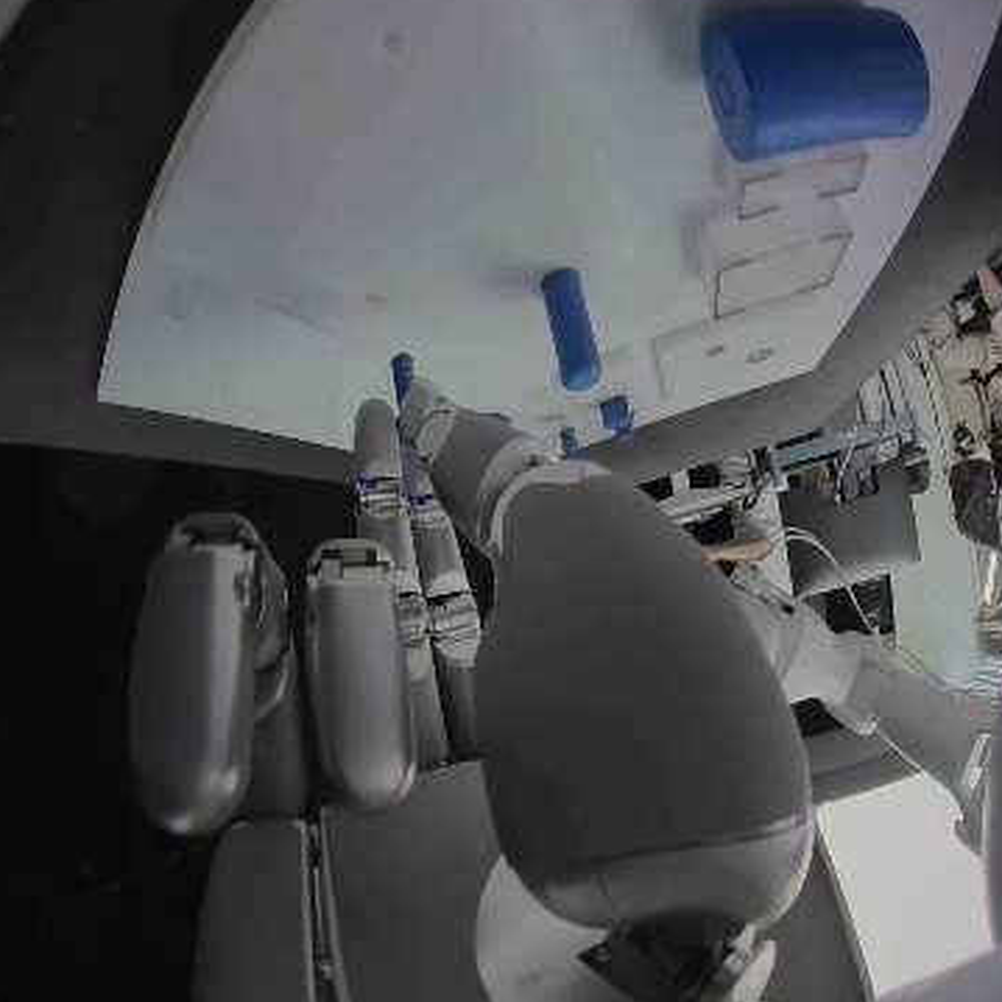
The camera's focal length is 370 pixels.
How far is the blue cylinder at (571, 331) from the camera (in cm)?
12.6
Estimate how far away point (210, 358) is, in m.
0.136
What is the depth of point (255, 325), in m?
0.130
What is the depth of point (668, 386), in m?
0.277
